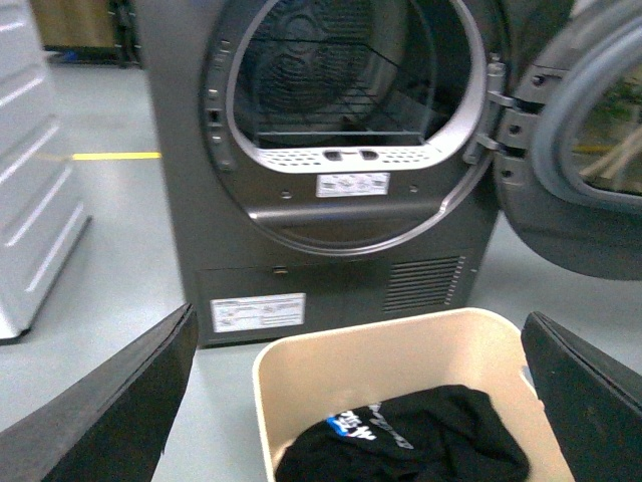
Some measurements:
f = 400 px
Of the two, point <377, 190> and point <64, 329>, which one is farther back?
point <64, 329>

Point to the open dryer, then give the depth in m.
<181, 201>, 0.60 m

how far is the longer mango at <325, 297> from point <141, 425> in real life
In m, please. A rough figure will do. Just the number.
no longer mango in view

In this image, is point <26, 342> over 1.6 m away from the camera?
no

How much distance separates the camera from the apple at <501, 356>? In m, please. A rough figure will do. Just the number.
not in view

